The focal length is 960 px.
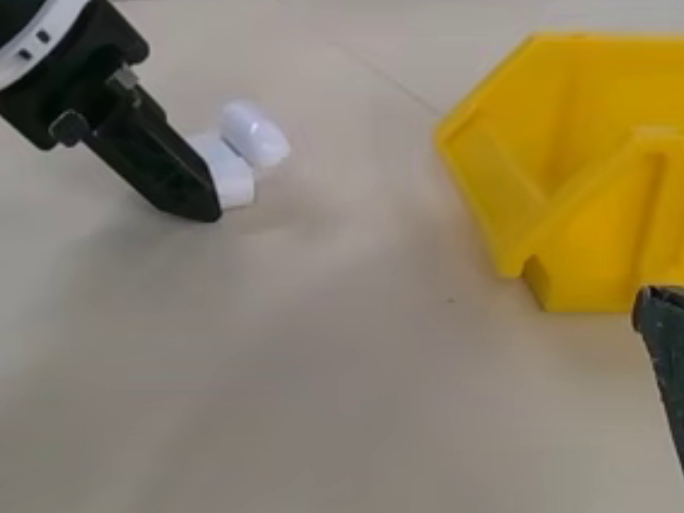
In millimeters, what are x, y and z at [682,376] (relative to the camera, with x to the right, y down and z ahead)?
(34, 12, 97)

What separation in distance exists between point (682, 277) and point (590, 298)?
3.6 centimetres

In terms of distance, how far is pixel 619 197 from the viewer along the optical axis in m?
0.354

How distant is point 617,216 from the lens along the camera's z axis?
35.9cm

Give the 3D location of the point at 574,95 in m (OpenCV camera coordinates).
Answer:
(0.109, -0.076, 0.465)

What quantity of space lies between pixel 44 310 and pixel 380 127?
0.811 ft

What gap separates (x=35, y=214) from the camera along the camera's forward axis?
0.417m

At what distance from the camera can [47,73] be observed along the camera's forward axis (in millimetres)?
354

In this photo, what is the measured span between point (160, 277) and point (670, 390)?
0.304 m

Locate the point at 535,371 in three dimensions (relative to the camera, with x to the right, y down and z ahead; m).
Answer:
(0.070, 0.042, 0.353)

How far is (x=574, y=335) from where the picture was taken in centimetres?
37.4

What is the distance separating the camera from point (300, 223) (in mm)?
436

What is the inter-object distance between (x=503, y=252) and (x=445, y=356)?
4.5 centimetres

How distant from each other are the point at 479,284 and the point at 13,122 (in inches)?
7.87

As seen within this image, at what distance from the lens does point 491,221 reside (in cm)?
38.7

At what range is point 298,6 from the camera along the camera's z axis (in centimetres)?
74.7

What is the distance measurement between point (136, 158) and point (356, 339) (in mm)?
117

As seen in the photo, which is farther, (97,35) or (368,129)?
(368,129)

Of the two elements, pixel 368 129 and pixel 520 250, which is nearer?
pixel 520 250

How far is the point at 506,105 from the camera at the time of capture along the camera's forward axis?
0.454 m
